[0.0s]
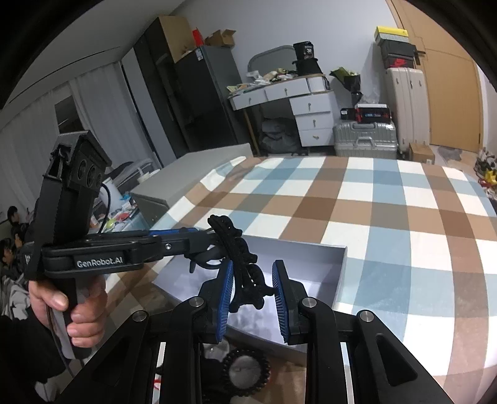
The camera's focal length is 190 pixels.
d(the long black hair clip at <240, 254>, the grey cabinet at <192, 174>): 0.47 m
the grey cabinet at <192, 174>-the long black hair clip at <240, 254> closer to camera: the long black hair clip
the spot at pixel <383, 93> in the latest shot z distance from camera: 1.23 m
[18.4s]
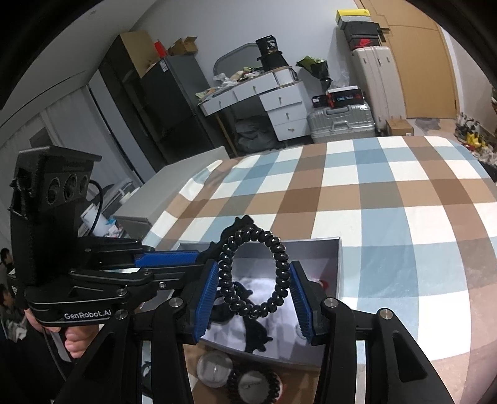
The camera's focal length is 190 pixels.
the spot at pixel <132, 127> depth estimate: 2.15 m
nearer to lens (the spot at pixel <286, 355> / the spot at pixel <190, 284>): the spot at pixel <190, 284>
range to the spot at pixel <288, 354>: 0.13 m
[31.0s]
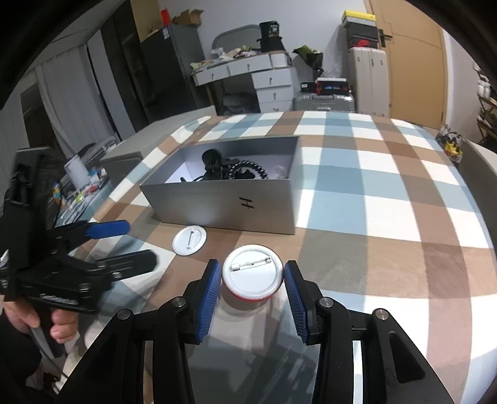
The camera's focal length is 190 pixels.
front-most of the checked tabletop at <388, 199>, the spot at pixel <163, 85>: the checked tabletop at <388, 199>
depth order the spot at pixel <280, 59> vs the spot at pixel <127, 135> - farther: the spot at pixel <127, 135>
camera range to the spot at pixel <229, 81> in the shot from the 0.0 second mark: 1.71 m
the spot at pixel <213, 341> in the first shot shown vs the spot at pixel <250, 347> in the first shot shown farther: the spot at pixel <250, 347> in the first shot shown
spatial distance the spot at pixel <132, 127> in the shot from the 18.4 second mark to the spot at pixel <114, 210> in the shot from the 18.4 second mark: 1.61 m
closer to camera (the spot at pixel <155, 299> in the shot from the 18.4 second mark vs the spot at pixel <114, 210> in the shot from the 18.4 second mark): the spot at pixel <155, 299> in the shot from the 18.4 second mark
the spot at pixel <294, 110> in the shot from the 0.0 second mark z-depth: 1.44 m
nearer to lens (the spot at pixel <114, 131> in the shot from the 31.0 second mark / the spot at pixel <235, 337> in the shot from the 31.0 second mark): the spot at pixel <235, 337> in the shot from the 31.0 second mark
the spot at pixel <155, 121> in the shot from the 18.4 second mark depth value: 1.98 m
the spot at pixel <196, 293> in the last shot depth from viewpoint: 0.08 m
